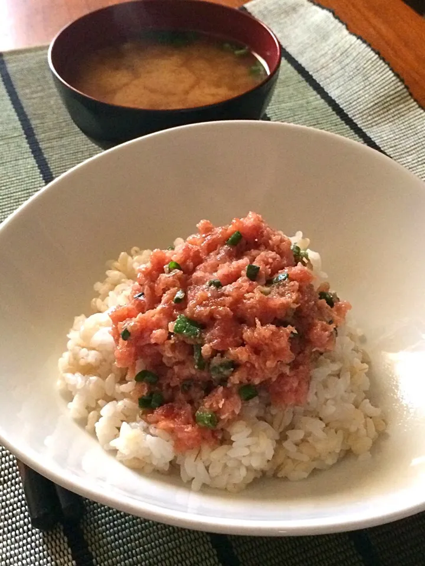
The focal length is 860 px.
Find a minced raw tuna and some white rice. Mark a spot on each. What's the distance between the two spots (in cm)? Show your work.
Minced raw tuna: pixel (223, 327), depth ≈ 34.7 cm
White rice: pixel (247, 435), depth ≈ 34.7 cm
Difference across the image ≈ 4.5 cm
Depth difference = 34.7 − 34.7 = 0.0 cm
Straight-line distance = √(difference across the image² + depth difference²) = √(4.5² + 0.0²) = 4.5 cm
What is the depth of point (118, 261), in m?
0.414
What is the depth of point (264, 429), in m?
0.352
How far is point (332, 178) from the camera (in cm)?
42.3
